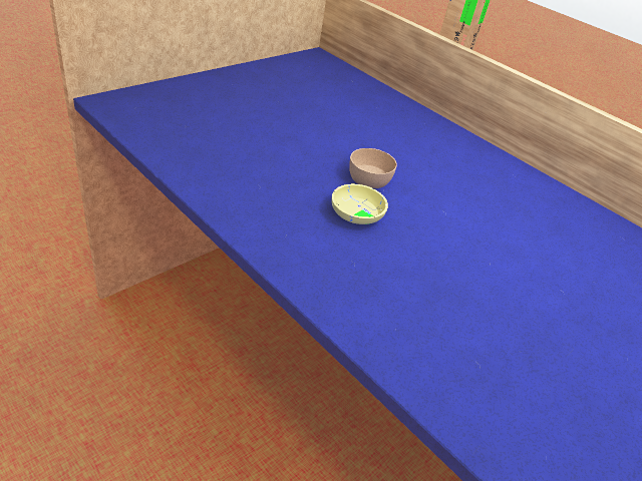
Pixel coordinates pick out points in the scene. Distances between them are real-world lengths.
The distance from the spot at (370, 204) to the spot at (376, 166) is 150 millimeters.
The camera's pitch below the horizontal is 40°.
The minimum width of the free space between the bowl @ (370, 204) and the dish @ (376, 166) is 31 millimeters.
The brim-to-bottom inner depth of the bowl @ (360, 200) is 23 millimeters.
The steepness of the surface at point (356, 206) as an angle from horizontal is 0°.
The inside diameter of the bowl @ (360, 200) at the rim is 102 millimeters.
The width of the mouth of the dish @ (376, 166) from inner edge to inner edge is 97 millimeters.
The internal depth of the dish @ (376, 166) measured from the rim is 39 millimeters.
